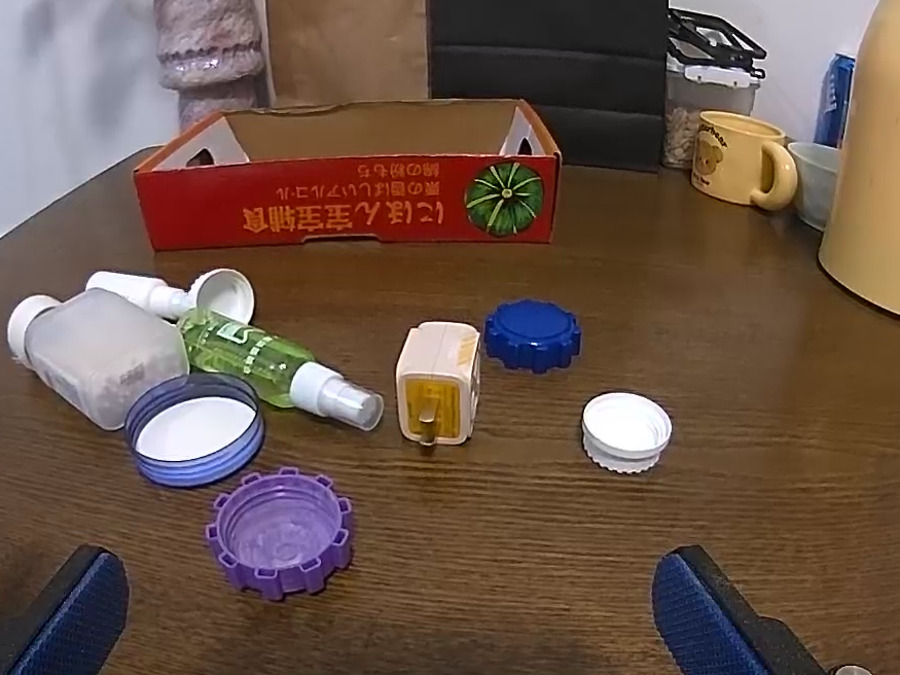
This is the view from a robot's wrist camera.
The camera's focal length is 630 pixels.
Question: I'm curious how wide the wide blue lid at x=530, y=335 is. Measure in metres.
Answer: ~0.051 metres

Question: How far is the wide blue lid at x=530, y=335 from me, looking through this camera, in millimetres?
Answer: ~322 millimetres

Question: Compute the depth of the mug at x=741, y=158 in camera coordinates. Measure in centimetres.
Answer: ~51.4 centimetres

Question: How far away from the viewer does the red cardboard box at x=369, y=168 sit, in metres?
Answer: ~0.433 metres

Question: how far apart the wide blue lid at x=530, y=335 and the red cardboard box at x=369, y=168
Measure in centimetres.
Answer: ~18.8 centimetres

